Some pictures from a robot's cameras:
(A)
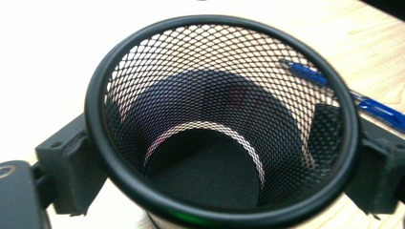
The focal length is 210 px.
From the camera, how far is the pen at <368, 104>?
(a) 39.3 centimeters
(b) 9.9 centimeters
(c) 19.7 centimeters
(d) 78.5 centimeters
(c)
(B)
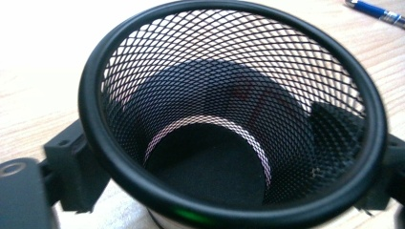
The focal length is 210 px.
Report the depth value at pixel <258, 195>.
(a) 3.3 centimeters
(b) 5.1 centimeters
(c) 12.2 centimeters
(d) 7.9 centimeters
(c)
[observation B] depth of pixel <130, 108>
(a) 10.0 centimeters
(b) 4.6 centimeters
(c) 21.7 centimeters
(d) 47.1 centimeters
(a)
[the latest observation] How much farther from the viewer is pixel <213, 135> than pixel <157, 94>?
3.2 centimeters
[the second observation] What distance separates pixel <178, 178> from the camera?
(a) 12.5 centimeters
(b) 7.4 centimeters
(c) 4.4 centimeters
(a)
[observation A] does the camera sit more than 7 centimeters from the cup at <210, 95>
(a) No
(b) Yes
(b)
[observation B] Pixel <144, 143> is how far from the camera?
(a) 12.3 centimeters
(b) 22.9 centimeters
(a)
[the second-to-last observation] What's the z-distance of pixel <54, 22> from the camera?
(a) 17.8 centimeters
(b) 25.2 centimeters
(b)
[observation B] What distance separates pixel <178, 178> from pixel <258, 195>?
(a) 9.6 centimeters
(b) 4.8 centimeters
(b)
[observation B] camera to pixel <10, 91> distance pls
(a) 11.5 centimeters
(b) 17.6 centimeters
(b)
